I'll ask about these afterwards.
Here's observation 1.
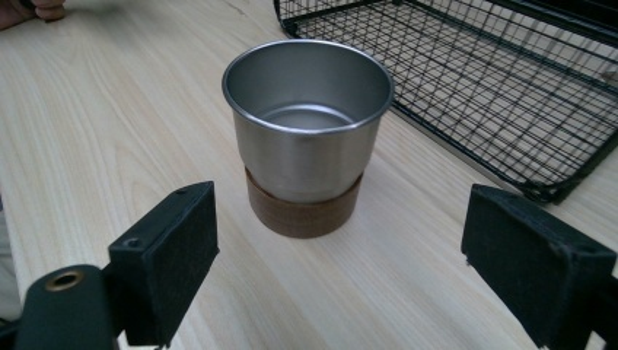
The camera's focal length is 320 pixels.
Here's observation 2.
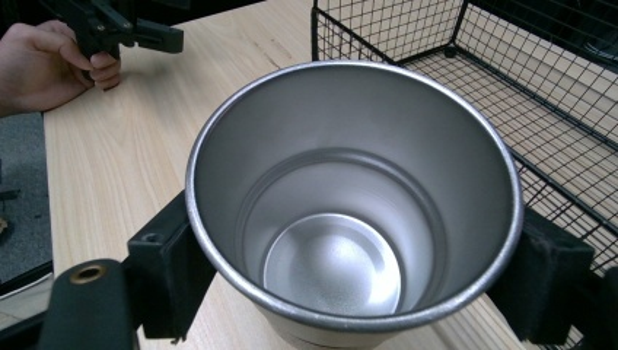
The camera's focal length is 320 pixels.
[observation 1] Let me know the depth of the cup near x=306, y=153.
Somewhere near 128 mm.
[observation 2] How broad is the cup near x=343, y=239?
It measures about 67 mm.
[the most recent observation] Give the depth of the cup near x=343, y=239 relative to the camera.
128 mm from the camera.
